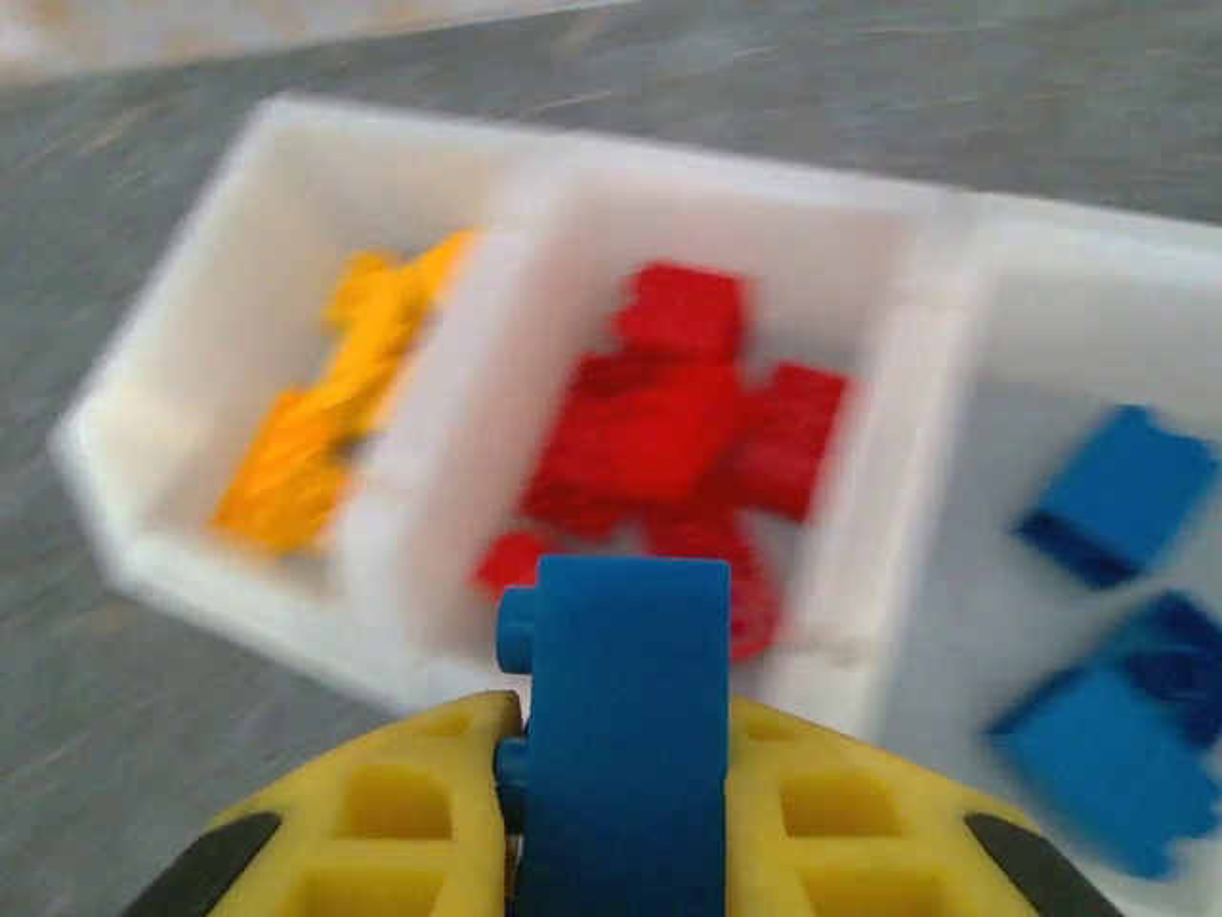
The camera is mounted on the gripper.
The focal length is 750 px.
(1) If a push sent the blue lego near column 1110, row 514 sliding toward the red lego near column 684, row 310, which direction would it head from the camera's viewpoint, right or left?
Solution: left
(2) Reading the picture downward from its upper edge, which comes last, the blue lego near column 1110, row 514 or the blue brick near column 1083, row 736?
Solution: the blue brick
(3) Plotting raw top-origin pixel (x, y) centers on a standard y-up chart, which point sits nearer the chart's bottom, the blue lego near column 1110, row 514 or the blue brick near column 1083, row 736?
Solution: the blue lego
(4) In a horizontally flipped copy of this photo, which side of the red lego near column 684, row 310 would the blue brick near column 1083, row 736 be on: left or right?
Solution: left
